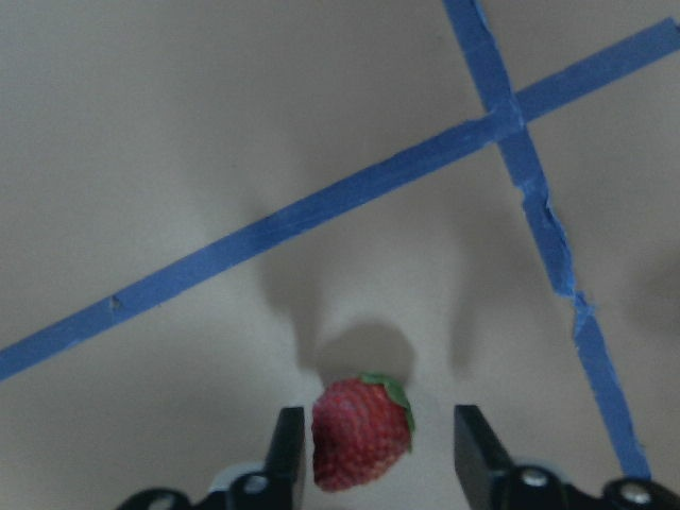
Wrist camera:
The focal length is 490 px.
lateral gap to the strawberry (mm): left: 6
